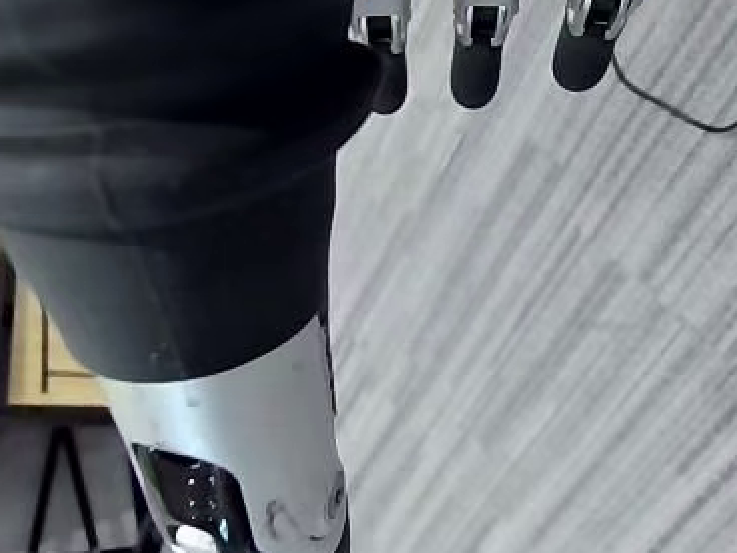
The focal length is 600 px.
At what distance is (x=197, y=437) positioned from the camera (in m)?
0.11

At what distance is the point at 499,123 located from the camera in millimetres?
1021

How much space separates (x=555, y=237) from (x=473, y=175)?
0.734 ft

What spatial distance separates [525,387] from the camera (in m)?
0.91

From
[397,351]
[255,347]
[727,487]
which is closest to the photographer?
[255,347]

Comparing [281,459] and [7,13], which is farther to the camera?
[281,459]

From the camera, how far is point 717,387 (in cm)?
69.0

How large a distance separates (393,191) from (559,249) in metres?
0.45

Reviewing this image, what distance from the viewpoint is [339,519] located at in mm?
146

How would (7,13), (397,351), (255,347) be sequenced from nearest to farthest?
(7,13) → (255,347) → (397,351)

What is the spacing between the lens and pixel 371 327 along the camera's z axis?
4.099 ft

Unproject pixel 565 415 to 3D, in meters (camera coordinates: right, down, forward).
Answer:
(0.274, 0.192, 0.845)

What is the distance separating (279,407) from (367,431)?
112.7 centimetres

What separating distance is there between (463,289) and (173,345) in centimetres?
97.4

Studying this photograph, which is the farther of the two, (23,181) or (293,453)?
(293,453)

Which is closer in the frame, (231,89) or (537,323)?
(231,89)

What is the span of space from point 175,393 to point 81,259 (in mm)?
30

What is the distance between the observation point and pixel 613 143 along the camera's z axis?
2.722ft

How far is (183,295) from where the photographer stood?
0.255 ft

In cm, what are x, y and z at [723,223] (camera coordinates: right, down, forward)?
(42.1, -6.3, 70.0)

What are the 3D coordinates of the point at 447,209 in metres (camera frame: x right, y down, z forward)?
(0.146, -0.124, 1.103)

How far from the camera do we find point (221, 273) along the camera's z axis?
0.08m

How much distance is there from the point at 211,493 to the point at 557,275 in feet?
2.70
